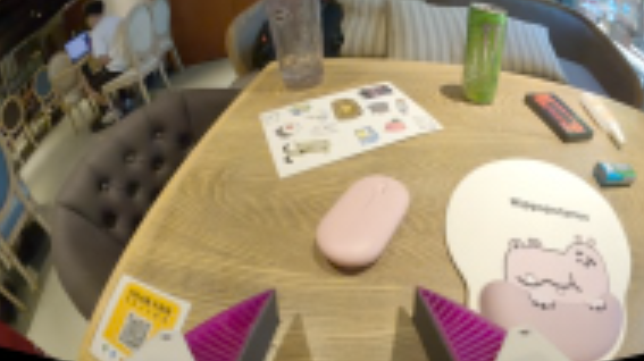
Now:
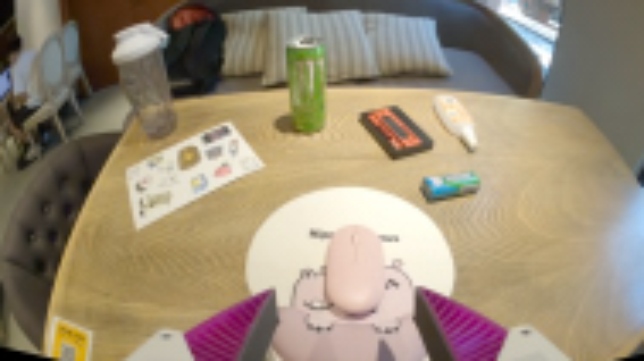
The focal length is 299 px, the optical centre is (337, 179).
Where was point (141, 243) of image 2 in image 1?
[287, 193]
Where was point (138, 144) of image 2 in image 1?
[272, 93]
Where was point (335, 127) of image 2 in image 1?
[503, 104]
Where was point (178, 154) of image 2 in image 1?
[332, 105]
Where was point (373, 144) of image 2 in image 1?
[542, 126]
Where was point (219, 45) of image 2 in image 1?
[337, 26]
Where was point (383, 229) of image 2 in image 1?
[575, 207]
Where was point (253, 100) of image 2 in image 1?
[407, 67]
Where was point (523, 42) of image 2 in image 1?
[626, 61]
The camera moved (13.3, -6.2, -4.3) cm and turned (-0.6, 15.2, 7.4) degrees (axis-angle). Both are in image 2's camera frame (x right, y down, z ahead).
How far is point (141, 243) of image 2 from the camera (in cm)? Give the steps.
Same point in image 1: (287, 193)
Lens distortion: too large to triangulate
Depth ≈ 32.5 cm
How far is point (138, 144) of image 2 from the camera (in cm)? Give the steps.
Same point in image 1: (272, 93)
Lens distortion: too large to triangulate
Depth ≈ 47.9 cm
